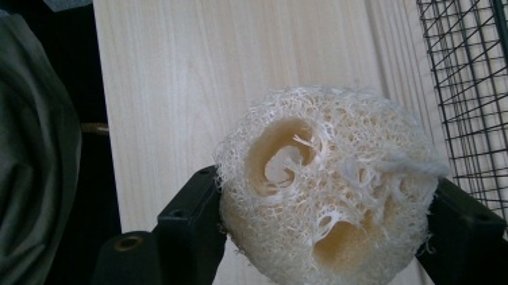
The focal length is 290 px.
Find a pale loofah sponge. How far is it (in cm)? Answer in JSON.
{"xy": [324, 188], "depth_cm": 7.7}
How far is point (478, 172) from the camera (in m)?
0.208
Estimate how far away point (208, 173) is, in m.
0.090
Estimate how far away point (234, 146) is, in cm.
8.4
